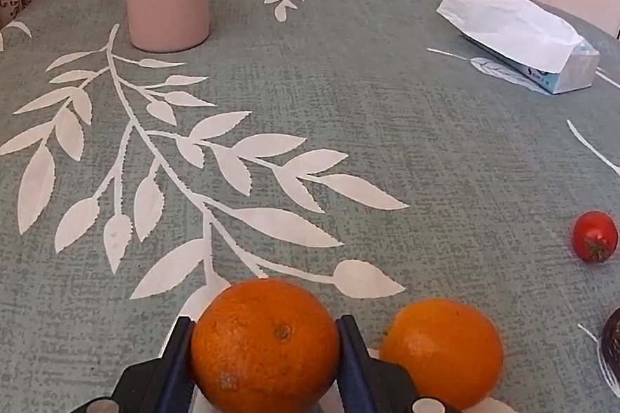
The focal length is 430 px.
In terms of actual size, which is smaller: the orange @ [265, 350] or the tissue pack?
the orange
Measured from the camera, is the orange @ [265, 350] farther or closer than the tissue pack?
closer
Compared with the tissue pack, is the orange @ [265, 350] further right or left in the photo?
left
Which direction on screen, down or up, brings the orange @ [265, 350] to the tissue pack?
up
